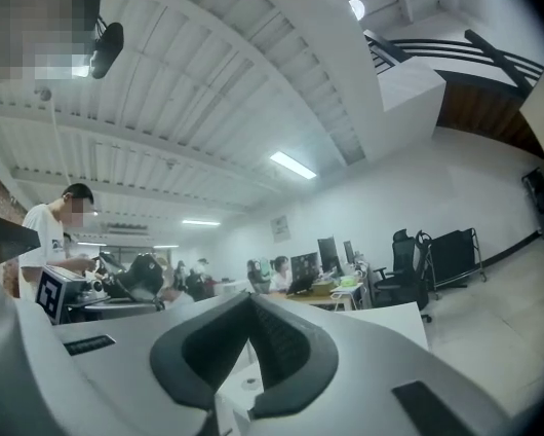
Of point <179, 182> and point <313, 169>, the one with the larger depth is point <313, 169>.
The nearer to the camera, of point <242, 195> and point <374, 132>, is point <374, 132>.
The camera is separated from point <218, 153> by 266 centimeters.
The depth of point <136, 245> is 438 centimeters.
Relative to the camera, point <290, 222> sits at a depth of 433 centimeters.
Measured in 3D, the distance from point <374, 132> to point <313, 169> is 172 centimeters.
